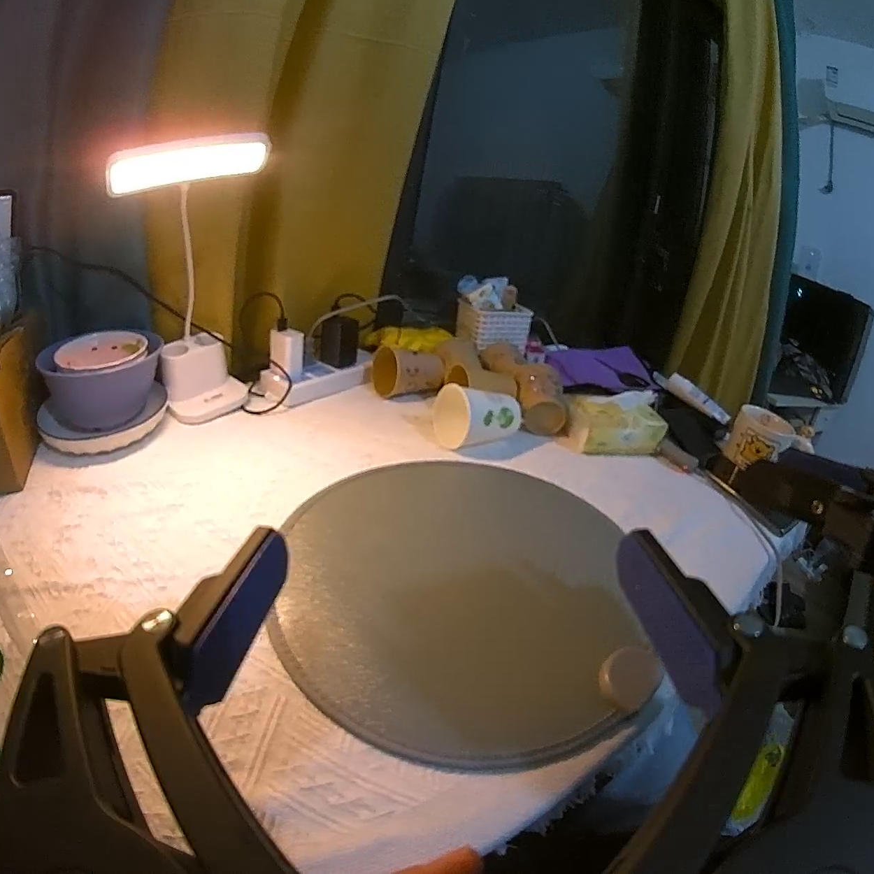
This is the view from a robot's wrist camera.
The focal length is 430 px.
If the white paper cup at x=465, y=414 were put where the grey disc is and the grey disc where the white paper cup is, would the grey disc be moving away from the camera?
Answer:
yes
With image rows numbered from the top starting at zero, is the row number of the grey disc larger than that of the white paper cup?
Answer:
yes
